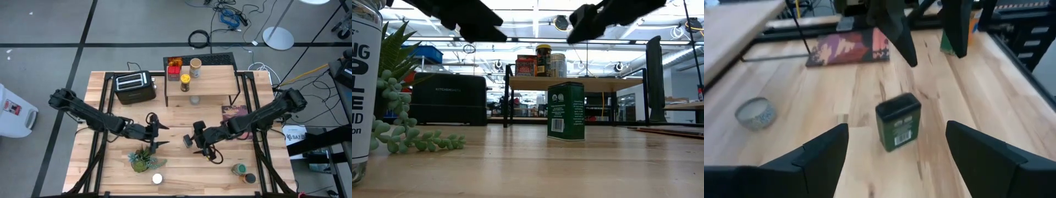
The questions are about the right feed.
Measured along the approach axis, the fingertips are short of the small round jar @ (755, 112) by 8 inches.
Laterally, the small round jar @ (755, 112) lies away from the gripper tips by 9 inches left.
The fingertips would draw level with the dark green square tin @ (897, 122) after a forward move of 4 inches.
